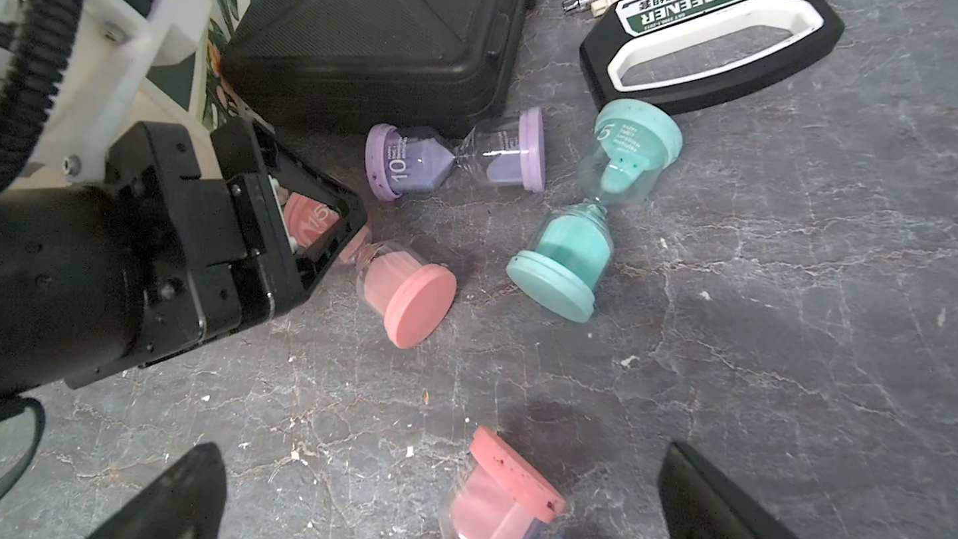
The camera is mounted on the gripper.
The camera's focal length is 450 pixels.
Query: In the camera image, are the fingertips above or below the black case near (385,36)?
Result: Below
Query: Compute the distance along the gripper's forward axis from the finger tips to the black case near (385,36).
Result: 0.22 metres
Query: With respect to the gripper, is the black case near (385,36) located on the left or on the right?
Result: Left
